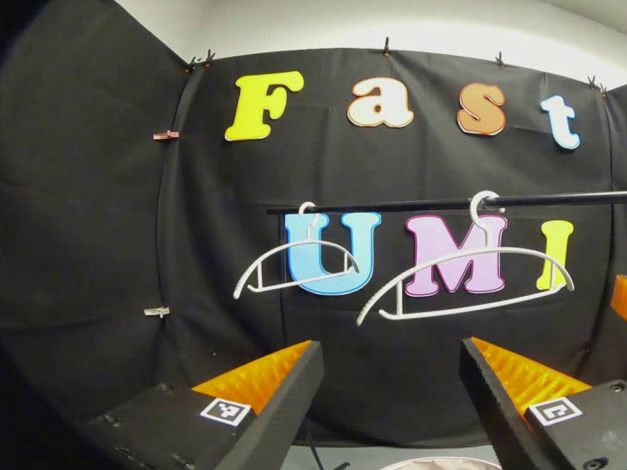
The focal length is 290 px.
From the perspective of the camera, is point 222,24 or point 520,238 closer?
point 520,238

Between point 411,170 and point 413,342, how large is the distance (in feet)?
2.24

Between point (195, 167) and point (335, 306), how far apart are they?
0.80 metres

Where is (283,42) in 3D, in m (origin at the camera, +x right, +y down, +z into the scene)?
(-0.202, -0.941, 1.017)

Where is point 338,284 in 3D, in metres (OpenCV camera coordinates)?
(0.080, 0.190, 0.959)

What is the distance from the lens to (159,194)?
3.503ft

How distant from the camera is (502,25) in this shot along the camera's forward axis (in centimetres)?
79.5

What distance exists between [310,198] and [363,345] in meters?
0.61

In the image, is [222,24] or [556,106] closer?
[556,106]

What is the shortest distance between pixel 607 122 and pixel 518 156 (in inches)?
22.90

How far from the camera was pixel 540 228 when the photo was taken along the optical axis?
2.608 feet

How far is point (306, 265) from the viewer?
977 mm

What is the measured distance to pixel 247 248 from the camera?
1.03m

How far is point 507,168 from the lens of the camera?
0.82 metres

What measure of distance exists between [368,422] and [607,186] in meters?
1.52

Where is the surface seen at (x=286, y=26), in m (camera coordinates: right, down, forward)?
(-0.212, -1.067, 1.012)

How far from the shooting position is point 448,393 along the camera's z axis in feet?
2.89

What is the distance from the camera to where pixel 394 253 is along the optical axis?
932 mm

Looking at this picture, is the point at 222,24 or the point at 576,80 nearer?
the point at 576,80

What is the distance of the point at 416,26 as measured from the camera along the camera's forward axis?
89.5cm

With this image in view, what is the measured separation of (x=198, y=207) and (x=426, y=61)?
3.573ft
